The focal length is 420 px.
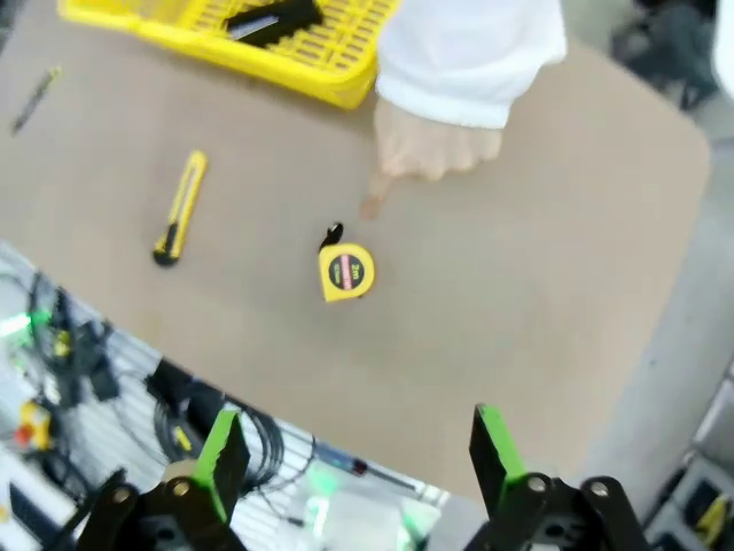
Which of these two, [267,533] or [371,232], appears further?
[267,533]

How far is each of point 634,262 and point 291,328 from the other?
1.381 ft

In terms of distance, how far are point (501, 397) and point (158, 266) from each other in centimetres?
48.7

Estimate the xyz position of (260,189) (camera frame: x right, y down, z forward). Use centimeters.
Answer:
(-11.8, -12.1, 49.6)

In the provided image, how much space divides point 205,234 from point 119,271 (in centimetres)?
17.4

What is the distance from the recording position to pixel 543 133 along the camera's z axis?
1.344 feet

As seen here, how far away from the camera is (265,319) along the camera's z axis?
1.711 feet

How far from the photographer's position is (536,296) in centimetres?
44.0

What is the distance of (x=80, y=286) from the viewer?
0.590 m

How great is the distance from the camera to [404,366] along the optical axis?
1.604 ft

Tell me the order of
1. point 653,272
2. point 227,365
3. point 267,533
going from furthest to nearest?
point 267,533 > point 227,365 > point 653,272

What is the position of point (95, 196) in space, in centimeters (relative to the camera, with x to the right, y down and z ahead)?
(-41.1, -14.4, 56.0)

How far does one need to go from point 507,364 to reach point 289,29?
18.68 inches

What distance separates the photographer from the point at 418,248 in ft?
1.522

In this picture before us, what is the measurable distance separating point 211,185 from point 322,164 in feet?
0.503

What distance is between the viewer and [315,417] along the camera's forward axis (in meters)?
0.525

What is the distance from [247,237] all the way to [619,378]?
493mm

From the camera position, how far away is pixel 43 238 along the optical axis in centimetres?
60.2

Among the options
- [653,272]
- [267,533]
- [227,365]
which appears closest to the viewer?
[653,272]

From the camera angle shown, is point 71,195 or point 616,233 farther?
point 71,195

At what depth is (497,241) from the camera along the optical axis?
442 millimetres

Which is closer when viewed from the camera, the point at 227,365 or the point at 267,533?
the point at 227,365

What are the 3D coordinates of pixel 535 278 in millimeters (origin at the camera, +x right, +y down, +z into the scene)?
(199, -11, 438)
